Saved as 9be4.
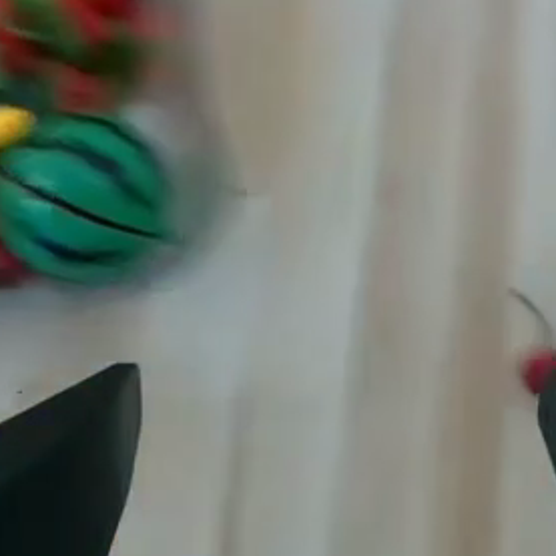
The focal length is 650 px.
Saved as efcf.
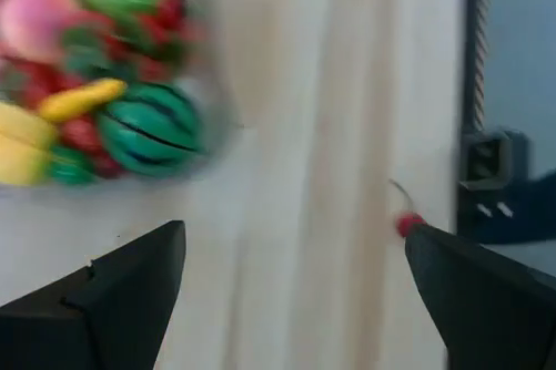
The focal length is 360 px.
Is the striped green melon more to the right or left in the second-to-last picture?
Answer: left
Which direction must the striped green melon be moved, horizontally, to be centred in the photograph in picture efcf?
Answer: right
